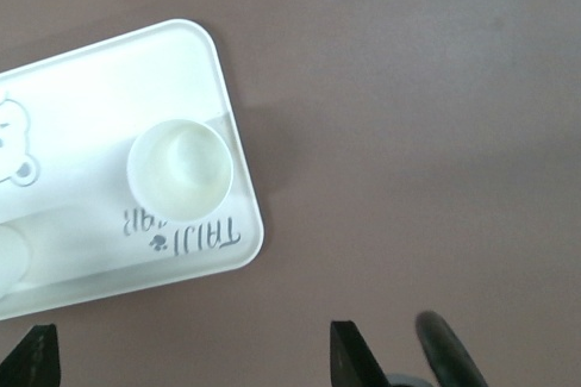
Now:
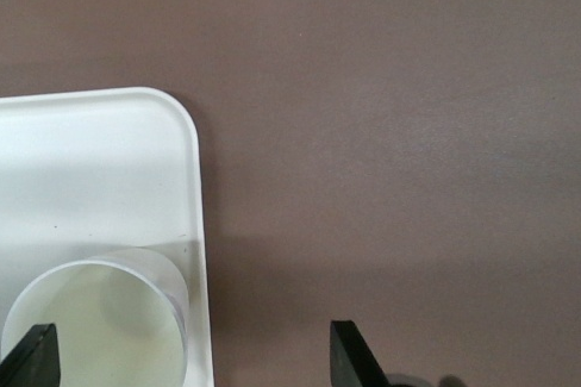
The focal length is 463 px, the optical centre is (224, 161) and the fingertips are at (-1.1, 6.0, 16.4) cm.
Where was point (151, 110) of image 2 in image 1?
[181, 34]
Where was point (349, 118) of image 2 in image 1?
[314, 11]
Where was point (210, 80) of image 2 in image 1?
[215, 5]
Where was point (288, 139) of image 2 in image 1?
[276, 35]
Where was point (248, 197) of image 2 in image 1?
[256, 79]
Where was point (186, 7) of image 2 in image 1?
out of view
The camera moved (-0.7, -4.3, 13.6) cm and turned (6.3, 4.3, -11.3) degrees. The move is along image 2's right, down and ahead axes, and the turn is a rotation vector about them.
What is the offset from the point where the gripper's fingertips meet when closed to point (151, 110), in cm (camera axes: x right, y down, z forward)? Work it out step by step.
Same point in image 1: (181, 34)
Lens distortion: small
Without the rotation = (181, 34) rotated by (-6.3, -4.3, 11.3) degrees = (168, 77)
Shift in y = 77 - 110 = -33 px
Pixels from centre = 77 - 161 = -84 px
Depth = (focal length · move down - pixels from centre · move ahead) / shift = (463 · (-4.3) - (-84) · 13.6) / (-33) = (-1990.9 - (-1142.4)) / (-33) = -848.5 / (-33) = 25.7 cm
Right of the camera = (x - centre x) · depth / focal length = (151 - 224) · 25.7 / 463 = -4.1 cm
Down from the camera = (y - centre y) · depth / focal length = (110 - 161) · 25.7 / 463 = -2.8 cm
From the fingertips = (right, down, depth) - fingertips = (-4.1, -2.8, 25.7) - (-1.1, 6.0, 16.4) = (-3.0, -8.8, 9.3) cm
Would the fingertips close on that exact spot? no
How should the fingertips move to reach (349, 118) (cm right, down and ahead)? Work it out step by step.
Same point in image 1: (314, 11)
Lens distortion: small
Without the rotation = (314, 11) rotated by (-6.3, -4.3, 11.3) degrees = (298, 83)
Shift in x = 298 - 349 = -51 px
Pixels from centre = 298 - 224 = 74 px
Depth = (focal length · move right - pixels from centre · move ahead) / shift = (463 · (-0.7) - 74 · 13.6) / (-51) = (-324.1 - 1006.4) / (-51) = -1330.5 / (-51) = 26.1 cm
Right of the camera = (x - centre x) · depth / focal length = (349 - 224) · 26.1 / 463 = 7.0 cm
Down from the camera = (y - centre y) · depth / focal length = (118 - 161) · 26.1 / 463 = -2.4 cm
From the fingertips = (right, down, depth) - fingertips = (7.0, -2.4, 26.1) - (-1.1, 6.0, 16.4) = (8.1, -8.4, 9.7) cm
Would the fingertips close on that exact spot? no
